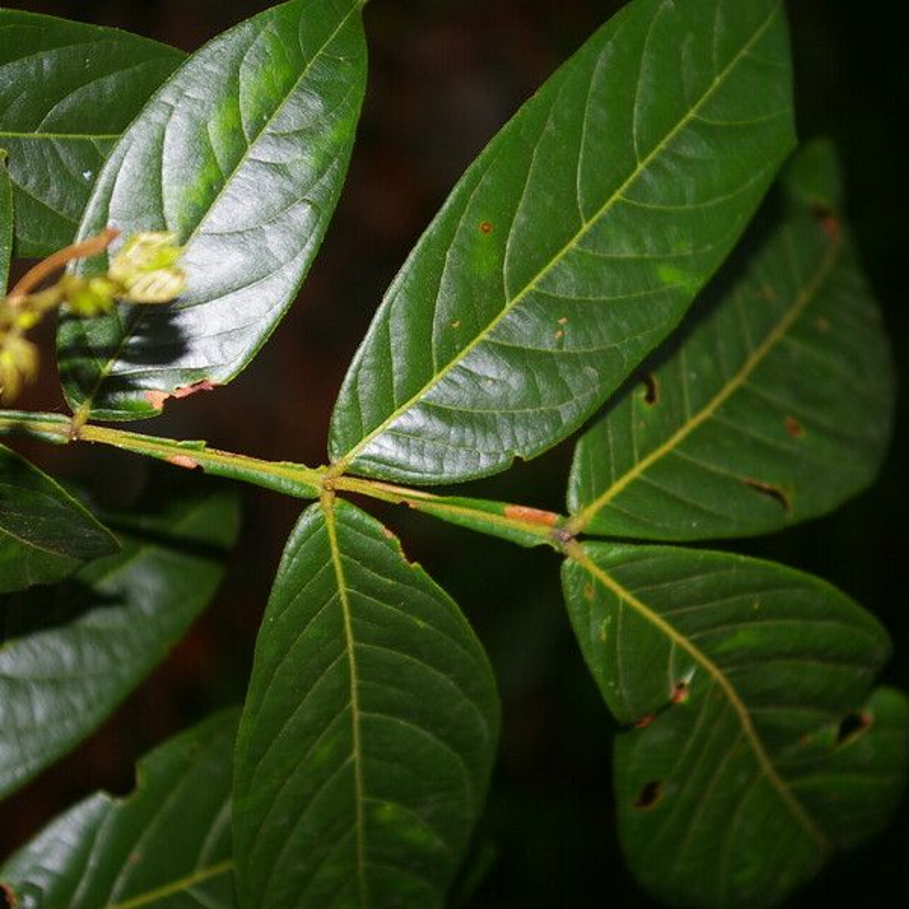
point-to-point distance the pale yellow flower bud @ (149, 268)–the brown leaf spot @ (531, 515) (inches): 4.2
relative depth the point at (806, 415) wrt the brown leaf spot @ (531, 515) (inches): 2.3
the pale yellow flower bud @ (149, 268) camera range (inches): 11.4
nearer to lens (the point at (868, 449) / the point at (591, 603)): point at (591, 603)
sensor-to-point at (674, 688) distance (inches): 14.2
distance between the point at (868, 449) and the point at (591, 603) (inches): 4.2
